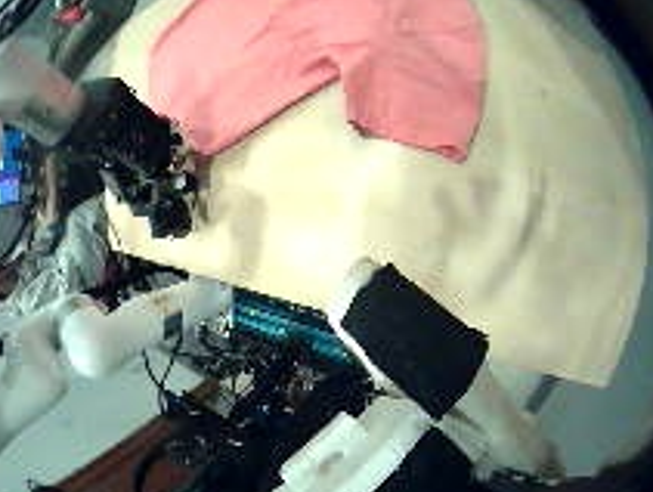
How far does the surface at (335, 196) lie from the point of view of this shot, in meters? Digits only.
0.320

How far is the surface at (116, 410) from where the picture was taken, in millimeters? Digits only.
891

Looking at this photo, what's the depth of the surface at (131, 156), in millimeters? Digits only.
223

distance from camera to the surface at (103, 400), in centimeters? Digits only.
90.3

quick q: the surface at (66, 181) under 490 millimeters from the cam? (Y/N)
N

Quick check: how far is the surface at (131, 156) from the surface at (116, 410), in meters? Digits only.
1.817

